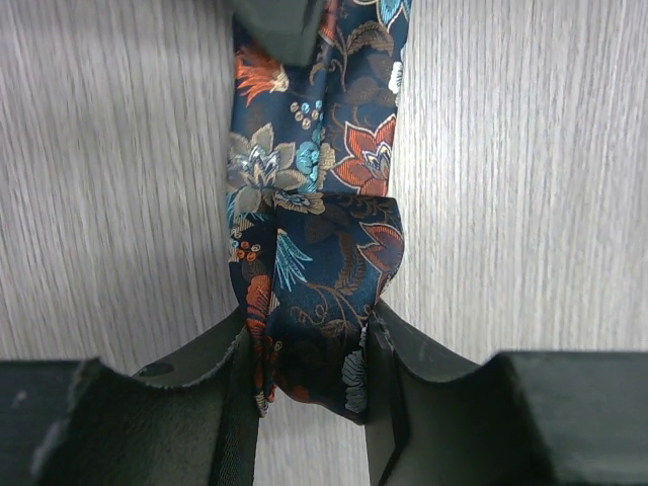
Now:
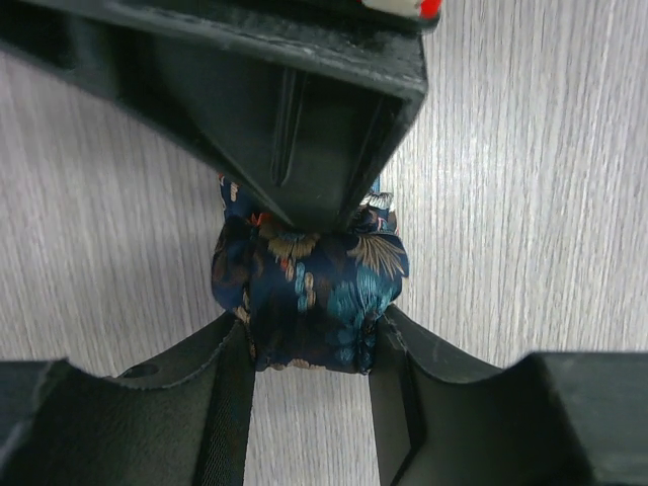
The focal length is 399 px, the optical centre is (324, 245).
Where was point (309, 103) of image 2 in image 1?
moved
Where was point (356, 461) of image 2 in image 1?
hidden
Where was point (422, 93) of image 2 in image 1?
moved
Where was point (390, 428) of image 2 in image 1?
on the gripper
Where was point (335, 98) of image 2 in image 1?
moved
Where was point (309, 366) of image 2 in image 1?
moved
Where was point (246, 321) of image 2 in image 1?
on the gripper
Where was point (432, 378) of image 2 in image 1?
on the gripper
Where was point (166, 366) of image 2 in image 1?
on the gripper
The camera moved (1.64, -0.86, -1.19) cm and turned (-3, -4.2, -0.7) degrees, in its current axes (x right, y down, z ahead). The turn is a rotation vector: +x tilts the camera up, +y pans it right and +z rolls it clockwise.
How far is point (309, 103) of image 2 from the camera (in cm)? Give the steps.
Same point in image 1: it moved, so can't triangulate
Depth by eye ≈ 8.1 cm
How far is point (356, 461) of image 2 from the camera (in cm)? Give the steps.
Same point in image 1: hidden, so can't triangulate
Depth by eye ≈ 18.6 cm
